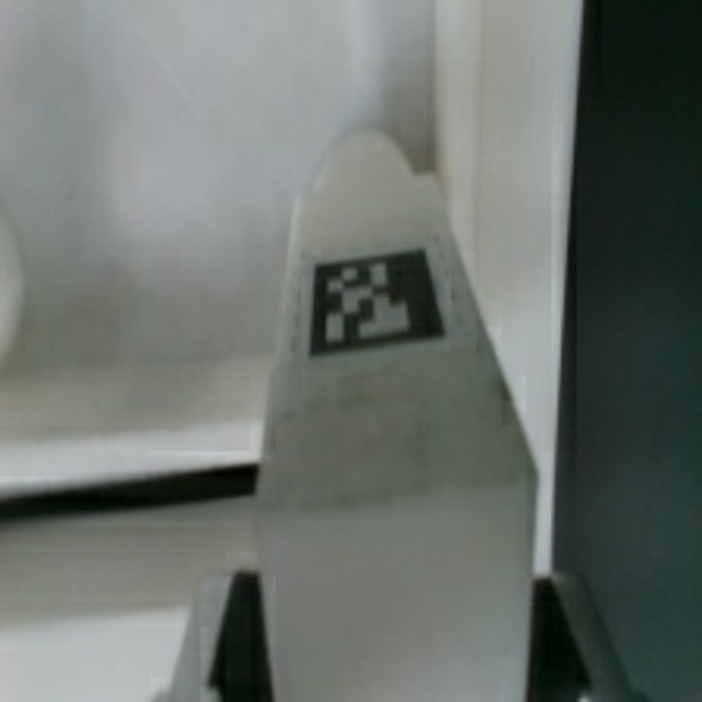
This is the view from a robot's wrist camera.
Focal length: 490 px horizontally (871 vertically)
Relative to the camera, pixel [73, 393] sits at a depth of 15.0 cm.
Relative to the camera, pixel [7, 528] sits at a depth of 14.7 cm.
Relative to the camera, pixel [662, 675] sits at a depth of 17.9 cm.
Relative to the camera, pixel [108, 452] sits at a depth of 14.3 cm.
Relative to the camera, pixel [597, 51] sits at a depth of 13.2 cm.
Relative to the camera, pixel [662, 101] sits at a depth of 13.6 cm.
